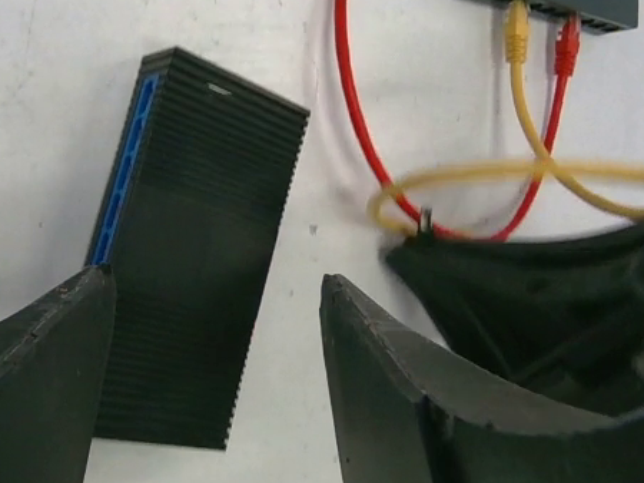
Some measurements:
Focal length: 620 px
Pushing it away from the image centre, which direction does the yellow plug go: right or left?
right

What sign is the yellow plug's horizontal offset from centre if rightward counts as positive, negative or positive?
positive

